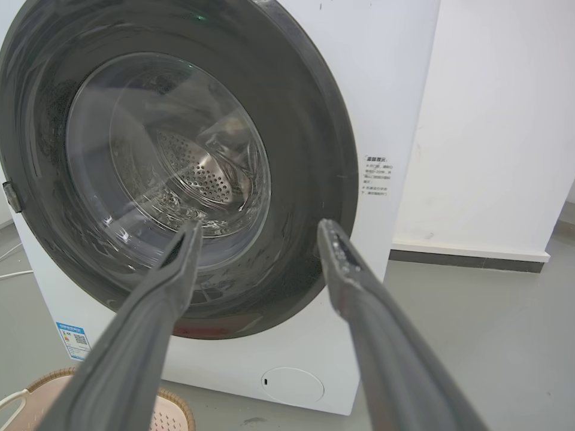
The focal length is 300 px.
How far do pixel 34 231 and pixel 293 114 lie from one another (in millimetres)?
442

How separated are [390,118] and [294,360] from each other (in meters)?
0.416

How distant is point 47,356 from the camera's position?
2.152 feet

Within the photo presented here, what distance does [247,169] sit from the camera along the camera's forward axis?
1.339 ft

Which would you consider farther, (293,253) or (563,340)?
(563,340)

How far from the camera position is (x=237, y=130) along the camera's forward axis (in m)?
0.380

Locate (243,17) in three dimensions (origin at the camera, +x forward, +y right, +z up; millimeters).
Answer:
(263, -40, 182)

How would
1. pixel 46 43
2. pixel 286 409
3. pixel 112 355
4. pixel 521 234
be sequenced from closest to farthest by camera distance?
pixel 112 355
pixel 46 43
pixel 286 409
pixel 521 234

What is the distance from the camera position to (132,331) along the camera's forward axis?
0.222ft

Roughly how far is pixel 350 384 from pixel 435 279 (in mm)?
577

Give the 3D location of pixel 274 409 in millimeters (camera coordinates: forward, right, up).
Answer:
(590, -27, -390)

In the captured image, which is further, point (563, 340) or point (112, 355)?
point (563, 340)

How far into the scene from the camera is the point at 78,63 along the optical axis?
322 mm

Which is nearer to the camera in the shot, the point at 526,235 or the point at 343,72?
the point at 343,72

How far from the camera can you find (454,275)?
3.264 feet

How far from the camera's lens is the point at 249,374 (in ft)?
1.806

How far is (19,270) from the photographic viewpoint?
0.954m

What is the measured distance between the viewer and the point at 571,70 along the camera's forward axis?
725 millimetres

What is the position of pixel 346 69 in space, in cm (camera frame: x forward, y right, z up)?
(31.0, 6.0, 15.1)

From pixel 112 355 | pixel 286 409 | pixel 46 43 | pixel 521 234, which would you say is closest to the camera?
pixel 112 355

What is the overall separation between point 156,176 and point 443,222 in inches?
32.99

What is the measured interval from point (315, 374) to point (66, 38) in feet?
2.003

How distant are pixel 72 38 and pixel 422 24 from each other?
0.372 meters
